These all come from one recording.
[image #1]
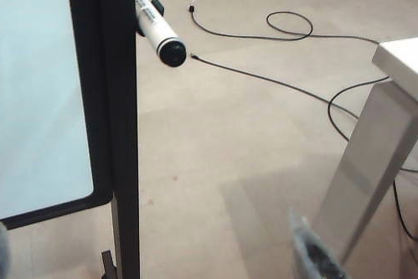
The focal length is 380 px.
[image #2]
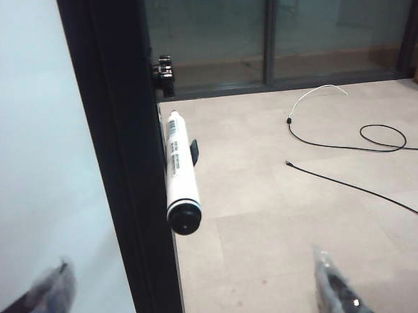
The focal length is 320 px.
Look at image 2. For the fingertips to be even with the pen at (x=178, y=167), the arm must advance 0.078 m.
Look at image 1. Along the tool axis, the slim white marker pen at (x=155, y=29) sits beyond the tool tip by 0.138 m.
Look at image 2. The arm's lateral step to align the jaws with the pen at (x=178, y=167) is 0.017 m left.
